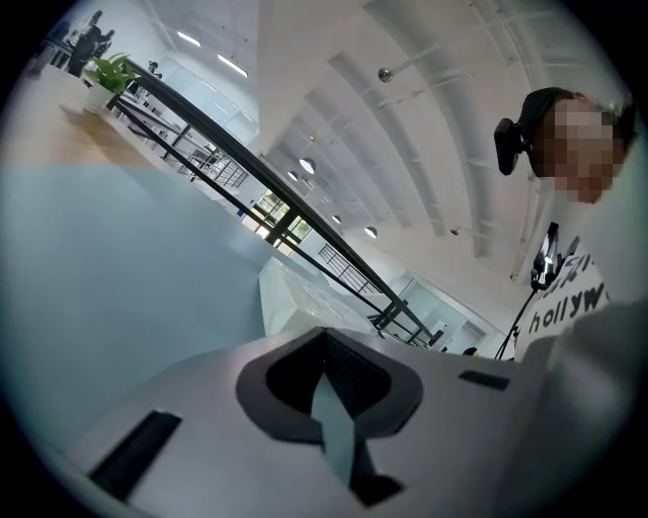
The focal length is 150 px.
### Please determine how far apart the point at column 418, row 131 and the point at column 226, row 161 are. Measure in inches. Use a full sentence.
A straight line from the point at column 418, row 131 to the point at column 226, row 161 would be 211.4 in long.

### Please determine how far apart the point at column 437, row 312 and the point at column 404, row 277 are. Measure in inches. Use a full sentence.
A straight line from the point at column 437, row 312 to the point at column 404, row 277 would be 62.7 in long.

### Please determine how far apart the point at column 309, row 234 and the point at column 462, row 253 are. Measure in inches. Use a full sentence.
A straight line from the point at column 309, row 234 to the point at column 462, row 253 would be 246.3 in long.

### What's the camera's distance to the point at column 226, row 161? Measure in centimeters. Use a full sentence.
The camera sees the point at column 226, row 161 at a depth of 403.9 cm.

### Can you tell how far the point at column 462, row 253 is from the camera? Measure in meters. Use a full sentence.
Looking through the camera, the point at column 462, row 253 is about 3.386 m away.

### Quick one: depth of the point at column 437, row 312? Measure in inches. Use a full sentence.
Relative to the camera, the point at column 437, row 312 sits at a depth of 162.4 in.

